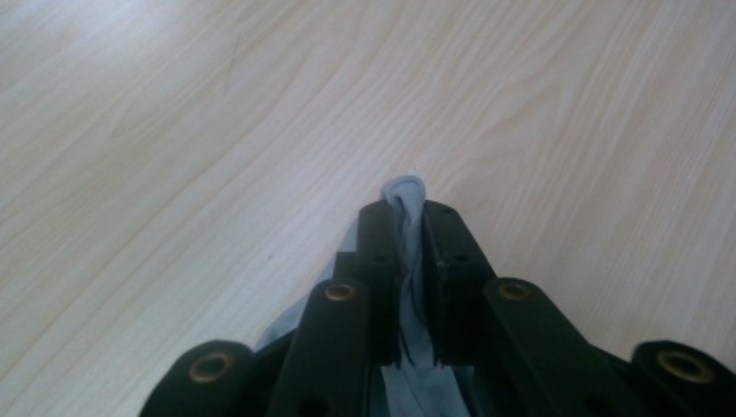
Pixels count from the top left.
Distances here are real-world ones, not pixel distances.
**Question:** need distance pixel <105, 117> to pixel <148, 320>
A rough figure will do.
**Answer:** Roughly 0.11 m.

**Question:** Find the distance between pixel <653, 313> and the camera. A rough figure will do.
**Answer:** Roughly 0.20 m.

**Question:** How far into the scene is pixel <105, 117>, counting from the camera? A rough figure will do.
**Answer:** Roughly 0.21 m.

